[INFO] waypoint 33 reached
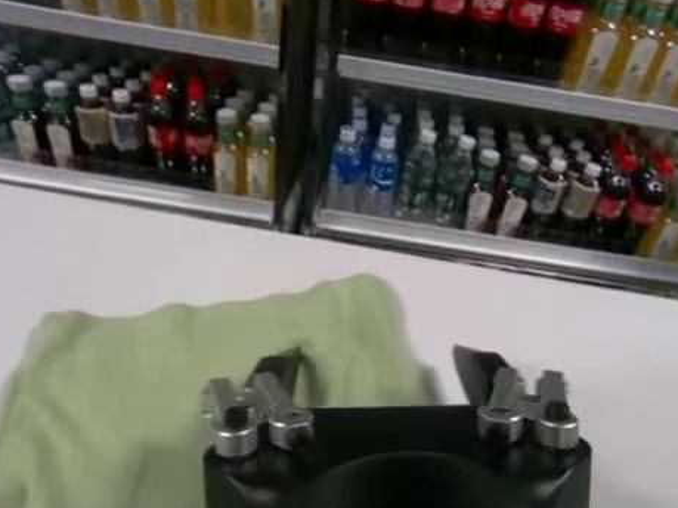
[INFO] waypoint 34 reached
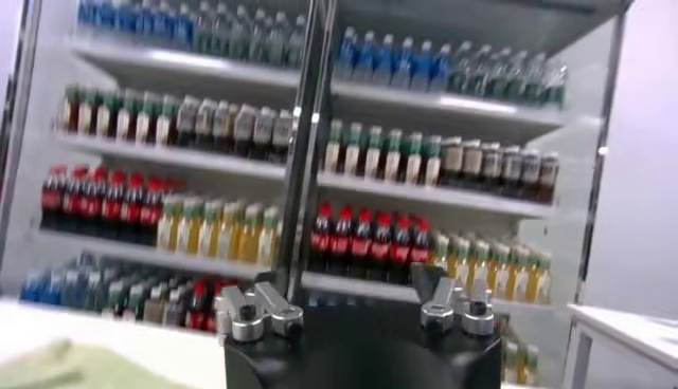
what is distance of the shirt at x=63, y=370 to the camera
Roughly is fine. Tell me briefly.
360 millimeters or so.
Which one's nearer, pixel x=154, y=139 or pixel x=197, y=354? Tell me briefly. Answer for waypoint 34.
Pixel x=197, y=354, I think.
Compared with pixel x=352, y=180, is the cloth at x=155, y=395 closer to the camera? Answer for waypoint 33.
yes
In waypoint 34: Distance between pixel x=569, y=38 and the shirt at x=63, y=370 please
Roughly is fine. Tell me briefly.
I'd say 1731 millimeters.
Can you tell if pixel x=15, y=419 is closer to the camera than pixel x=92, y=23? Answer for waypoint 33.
yes
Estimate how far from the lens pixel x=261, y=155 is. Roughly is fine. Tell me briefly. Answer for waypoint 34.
Approximately 1294 millimeters.
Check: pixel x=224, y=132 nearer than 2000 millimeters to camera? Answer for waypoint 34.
yes
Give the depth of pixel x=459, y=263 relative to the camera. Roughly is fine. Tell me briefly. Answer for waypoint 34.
Maybe 1222 millimeters.
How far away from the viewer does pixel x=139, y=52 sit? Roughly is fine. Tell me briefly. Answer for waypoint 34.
Somewhere near 1271 millimeters.
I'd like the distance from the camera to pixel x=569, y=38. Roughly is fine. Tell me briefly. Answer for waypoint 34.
About 1354 millimeters from the camera.
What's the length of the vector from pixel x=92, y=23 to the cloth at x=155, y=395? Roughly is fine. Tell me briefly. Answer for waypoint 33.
~941 millimeters
